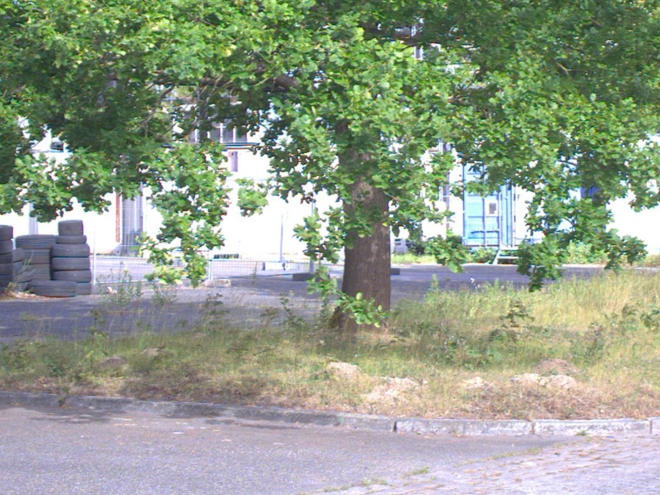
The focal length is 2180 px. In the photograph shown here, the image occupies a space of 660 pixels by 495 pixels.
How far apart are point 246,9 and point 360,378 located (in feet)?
11.1

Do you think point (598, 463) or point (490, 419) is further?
point (490, 419)

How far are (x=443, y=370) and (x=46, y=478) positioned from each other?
4.95 meters

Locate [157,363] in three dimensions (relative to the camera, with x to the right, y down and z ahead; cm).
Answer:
(-138, 92, 1750)

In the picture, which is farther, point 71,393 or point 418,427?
point 71,393

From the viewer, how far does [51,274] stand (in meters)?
34.6

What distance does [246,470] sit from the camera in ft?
41.9

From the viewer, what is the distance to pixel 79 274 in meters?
35.0

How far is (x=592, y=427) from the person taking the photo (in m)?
15.1

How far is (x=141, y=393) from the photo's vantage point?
1671 centimetres

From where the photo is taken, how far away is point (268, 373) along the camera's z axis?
1701 cm

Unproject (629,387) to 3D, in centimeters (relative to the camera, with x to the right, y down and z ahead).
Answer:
(226, 105, 1641)

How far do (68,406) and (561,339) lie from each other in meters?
5.58

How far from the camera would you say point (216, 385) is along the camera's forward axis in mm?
16685

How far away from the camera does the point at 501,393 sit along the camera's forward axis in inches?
624

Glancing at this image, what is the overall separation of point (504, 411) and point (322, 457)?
7.30ft

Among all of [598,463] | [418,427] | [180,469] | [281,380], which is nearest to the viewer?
[180,469]

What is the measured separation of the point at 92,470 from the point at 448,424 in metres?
3.33

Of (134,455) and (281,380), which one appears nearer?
(134,455)

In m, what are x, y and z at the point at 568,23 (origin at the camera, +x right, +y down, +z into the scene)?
(1.95, -1.81, 17.74)

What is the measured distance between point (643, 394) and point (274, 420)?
2732 mm

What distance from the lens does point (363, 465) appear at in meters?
13.3

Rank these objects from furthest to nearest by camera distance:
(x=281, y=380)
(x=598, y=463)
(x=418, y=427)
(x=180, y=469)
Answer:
1. (x=281, y=380)
2. (x=418, y=427)
3. (x=598, y=463)
4. (x=180, y=469)
